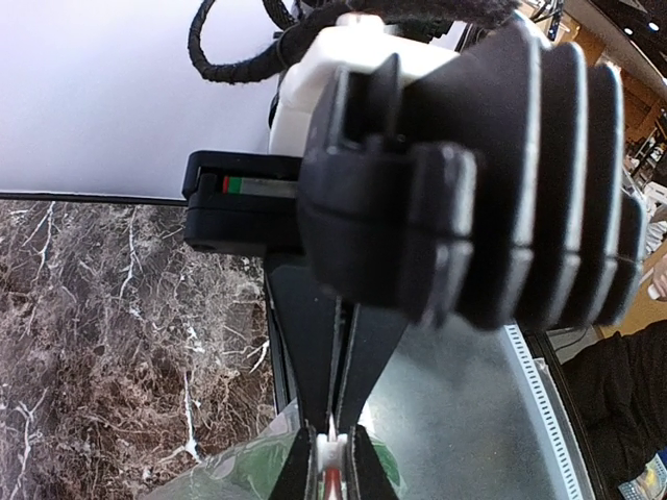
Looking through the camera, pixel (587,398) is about 25.6 inches away.
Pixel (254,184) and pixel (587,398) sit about 36.8 inches from each other.
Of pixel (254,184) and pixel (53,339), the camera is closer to pixel (254,184).
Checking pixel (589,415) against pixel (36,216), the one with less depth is pixel (36,216).
